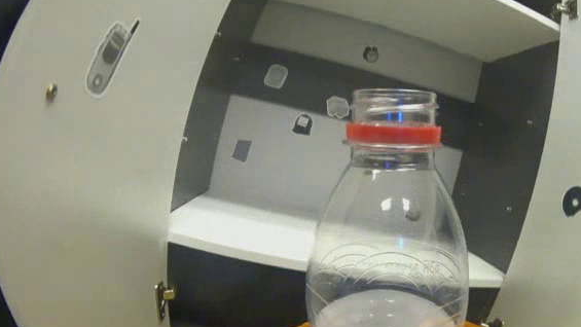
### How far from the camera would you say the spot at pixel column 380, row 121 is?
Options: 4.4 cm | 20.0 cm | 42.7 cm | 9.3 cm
9.3 cm

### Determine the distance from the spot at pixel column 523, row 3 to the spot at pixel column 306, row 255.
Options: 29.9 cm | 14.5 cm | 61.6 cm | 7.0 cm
61.6 cm

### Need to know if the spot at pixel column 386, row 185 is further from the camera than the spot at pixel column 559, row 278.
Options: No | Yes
No

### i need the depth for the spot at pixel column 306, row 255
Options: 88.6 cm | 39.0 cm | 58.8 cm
39.0 cm

